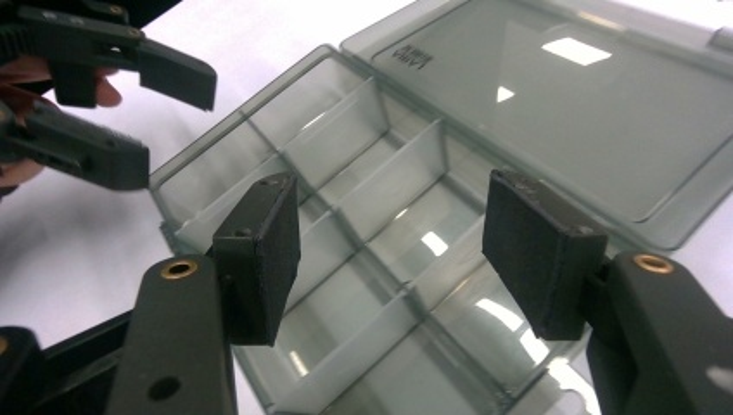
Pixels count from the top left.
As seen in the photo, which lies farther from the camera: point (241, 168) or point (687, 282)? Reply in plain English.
When point (241, 168) and point (687, 282) are compared by camera distance, the farther is point (241, 168).

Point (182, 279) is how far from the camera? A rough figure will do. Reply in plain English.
The picture puts point (182, 279) at a depth of 0.07 metres.

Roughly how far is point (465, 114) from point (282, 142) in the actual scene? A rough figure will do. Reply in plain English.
In the real scene, point (465, 114) and point (282, 142) are separated by 0.11 metres, point to point.

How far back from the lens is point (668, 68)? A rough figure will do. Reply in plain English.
From where the picture was taken, point (668, 68) is about 0.20 metres away.

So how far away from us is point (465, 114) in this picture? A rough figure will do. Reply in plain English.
Point (465, 114) appears at a camera distance of 0.22 metres.

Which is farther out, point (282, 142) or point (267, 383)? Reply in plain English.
From the camera's viewpoint, the farther of point (282, 142) and point (267, 383) is point (282, 142).

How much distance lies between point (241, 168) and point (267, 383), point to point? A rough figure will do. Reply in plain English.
Point (241, 168) and point (267, 383) are 0.12 metres apart.

